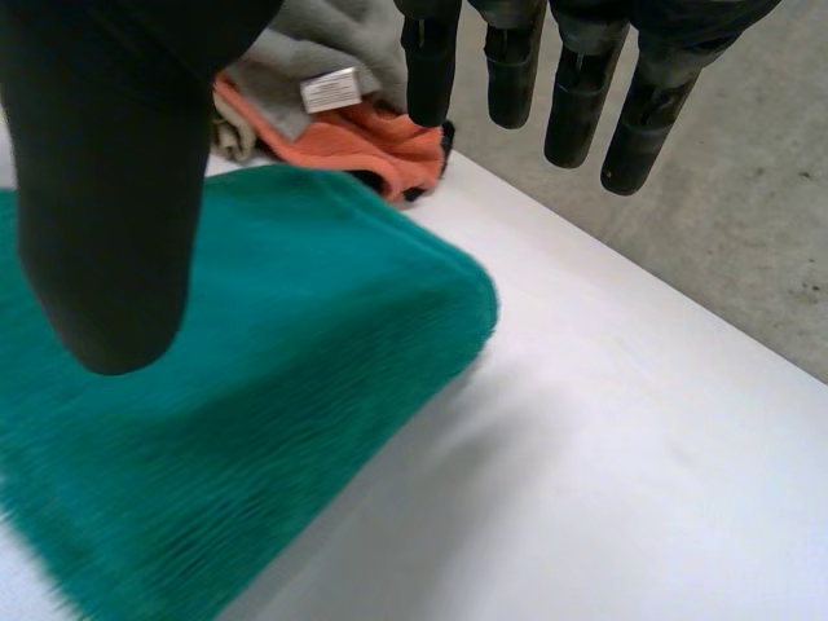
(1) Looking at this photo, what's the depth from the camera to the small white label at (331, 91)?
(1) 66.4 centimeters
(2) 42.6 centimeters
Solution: 2
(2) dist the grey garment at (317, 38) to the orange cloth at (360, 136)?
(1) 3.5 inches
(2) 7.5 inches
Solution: 1
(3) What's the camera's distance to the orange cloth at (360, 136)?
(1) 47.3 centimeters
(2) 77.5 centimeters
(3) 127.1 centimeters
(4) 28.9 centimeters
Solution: 1
